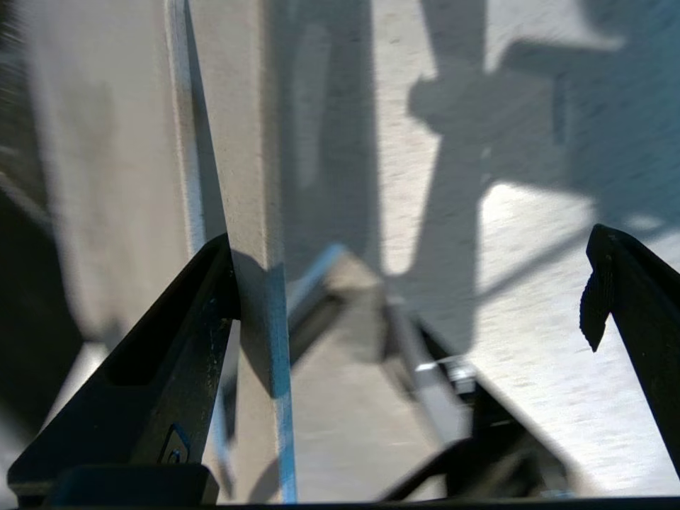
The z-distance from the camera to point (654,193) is 17.5 cm.
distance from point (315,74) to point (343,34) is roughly 2.4 cm
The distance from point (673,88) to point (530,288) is 10.3 cm.
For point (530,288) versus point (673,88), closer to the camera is point (673,88).
